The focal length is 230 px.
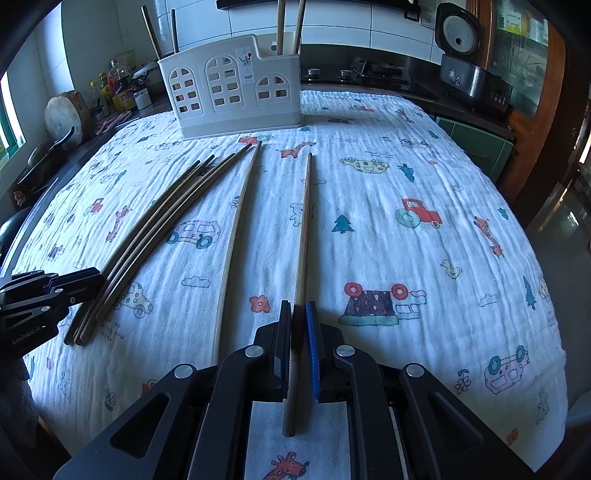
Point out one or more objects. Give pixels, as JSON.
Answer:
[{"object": "rice cooker", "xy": [469, 55]}]

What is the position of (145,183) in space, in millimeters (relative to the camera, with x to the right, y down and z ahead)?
(-185, -84, 229)

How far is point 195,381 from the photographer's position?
6.1 centimetres

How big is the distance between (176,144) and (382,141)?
0.300 metres

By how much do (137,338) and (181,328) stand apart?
37 mm

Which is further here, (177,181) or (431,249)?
(177,181)

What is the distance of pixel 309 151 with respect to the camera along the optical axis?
23.4 centimetres

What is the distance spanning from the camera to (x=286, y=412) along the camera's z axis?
9.4 cm

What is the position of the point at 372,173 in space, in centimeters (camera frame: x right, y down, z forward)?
(7.7, -7.7, 20.7)

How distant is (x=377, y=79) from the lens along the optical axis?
2.037 feet

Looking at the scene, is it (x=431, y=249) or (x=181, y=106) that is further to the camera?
(x=181, y=106)

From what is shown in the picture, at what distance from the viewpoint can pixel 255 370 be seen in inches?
2.73

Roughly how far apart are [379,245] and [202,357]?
13.8 cm

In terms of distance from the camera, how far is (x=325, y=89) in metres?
0.435

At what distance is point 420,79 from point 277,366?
1297 mm

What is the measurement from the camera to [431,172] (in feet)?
0.691

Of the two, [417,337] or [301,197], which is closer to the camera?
[417,337]

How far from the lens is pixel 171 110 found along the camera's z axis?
0.459 m
